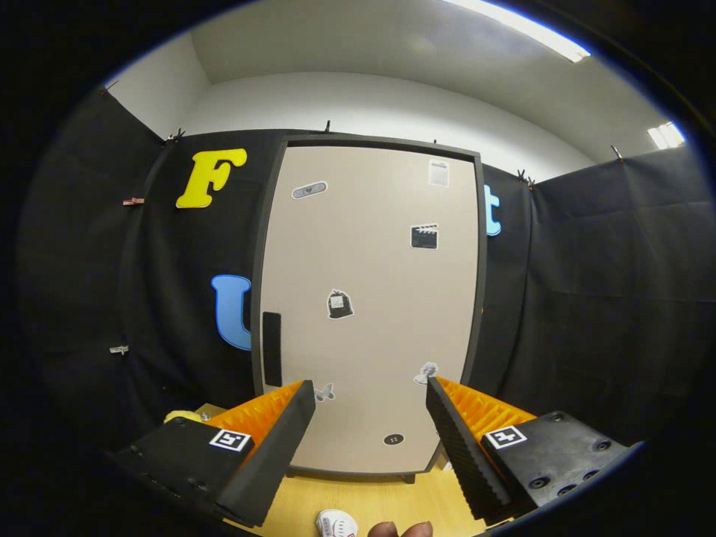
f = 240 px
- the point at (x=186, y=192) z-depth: 33 in.
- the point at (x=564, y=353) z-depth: 28 in.
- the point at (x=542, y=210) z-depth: 39 in.
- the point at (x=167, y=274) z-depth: 31 in.
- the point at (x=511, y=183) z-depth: 42 in.
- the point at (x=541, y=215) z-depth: 39 in.
